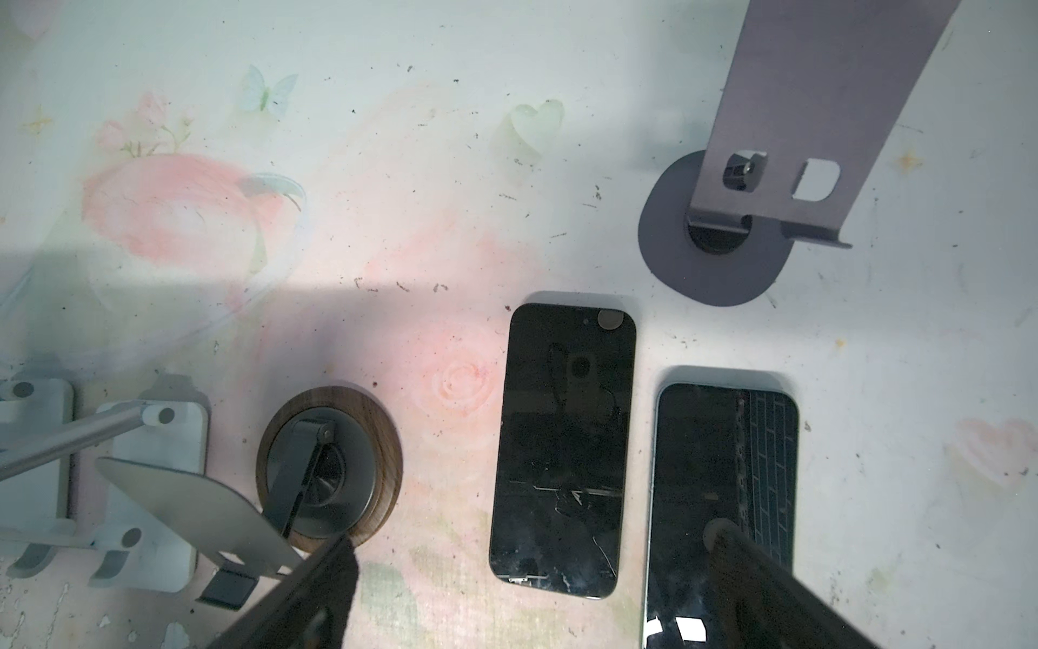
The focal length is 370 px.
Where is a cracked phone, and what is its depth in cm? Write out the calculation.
Position in the image: (560, 450)
Opposite edges: (499, 444), (626, 456)
Size in pixels = √((626 - 499)² + (456 - 444)²) = 128 px
True size ≈ 7.2 cm
Depth = focal length · true size / size in pixels = 370 · 7.2 / 128 = 20.8 cm
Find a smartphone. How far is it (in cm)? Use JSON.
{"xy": [731, 477], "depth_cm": 19.5}
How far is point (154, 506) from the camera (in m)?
0.16
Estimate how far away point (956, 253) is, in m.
0.20
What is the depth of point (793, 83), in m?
0.13
